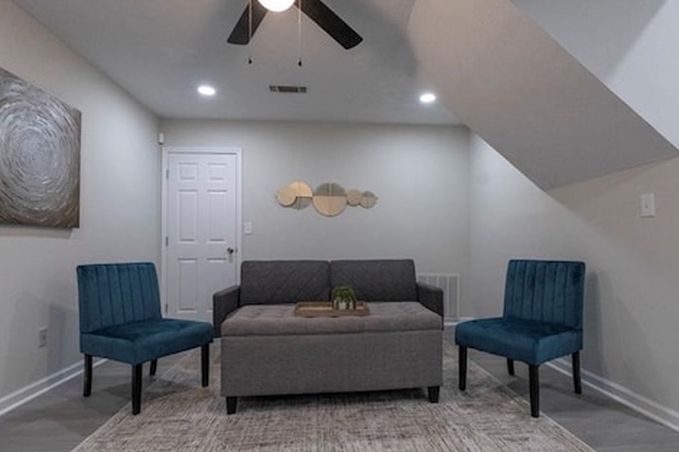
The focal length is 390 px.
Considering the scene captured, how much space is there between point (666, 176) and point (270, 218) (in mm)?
3659

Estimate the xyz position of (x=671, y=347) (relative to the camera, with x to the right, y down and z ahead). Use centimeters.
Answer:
(183, 67, 204)

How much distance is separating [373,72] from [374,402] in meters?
2.55

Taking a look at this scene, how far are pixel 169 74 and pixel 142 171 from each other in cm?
122

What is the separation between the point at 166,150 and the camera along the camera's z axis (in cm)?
461

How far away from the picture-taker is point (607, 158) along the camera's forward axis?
2382 mm

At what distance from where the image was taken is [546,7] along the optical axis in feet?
6.55

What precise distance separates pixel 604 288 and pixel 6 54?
406cm

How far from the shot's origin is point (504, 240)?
12.8ft

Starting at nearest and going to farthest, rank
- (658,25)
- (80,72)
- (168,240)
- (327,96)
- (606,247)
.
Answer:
(658,25)
(606,247)
(80,72)
(327,96)
(168,240)

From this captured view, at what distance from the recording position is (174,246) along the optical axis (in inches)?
180

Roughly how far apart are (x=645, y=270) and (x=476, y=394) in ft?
4.20

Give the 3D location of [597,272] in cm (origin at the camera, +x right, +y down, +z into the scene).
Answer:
(179, 32, 261)

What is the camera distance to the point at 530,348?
2.17 m

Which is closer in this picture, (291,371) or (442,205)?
(291,371)

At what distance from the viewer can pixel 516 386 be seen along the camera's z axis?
8.72 ft

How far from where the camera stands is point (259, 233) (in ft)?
15.2

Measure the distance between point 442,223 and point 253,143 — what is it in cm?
245

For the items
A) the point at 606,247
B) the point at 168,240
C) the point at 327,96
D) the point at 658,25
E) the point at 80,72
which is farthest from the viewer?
the point at 168,240

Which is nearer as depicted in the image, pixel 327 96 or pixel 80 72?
pixel 80 72

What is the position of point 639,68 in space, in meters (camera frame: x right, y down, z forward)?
(1.59, -0.83, 2.02)

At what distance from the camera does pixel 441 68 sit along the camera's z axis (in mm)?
2743

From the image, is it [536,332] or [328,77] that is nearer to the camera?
[536,332]
